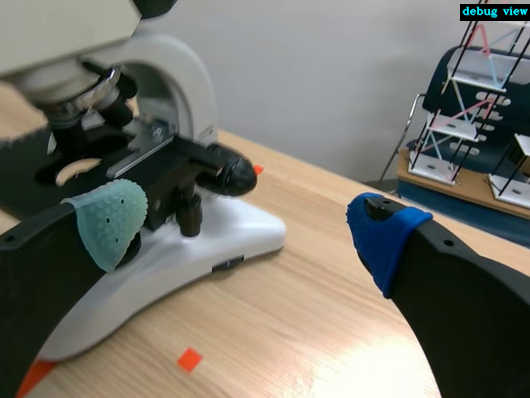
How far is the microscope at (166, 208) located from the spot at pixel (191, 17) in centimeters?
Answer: ~93.4 cm.
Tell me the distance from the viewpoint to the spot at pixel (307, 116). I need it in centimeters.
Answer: ~137.9 cm.
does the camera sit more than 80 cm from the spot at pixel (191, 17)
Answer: Yes.
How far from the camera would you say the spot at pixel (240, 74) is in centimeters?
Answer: ~119.8 cm.
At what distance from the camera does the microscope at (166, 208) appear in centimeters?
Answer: ~34.5 cm.
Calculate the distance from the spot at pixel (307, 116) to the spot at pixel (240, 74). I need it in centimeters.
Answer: ~34.5 cm.
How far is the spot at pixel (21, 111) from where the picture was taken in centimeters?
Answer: ~64.7 cm.
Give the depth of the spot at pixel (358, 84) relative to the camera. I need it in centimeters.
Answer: ~131.3 cm.
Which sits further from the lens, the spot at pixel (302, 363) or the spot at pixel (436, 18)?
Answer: The spot at pixel (436, 18).
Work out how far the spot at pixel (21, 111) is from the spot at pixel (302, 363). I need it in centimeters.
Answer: ~71.0 cm.
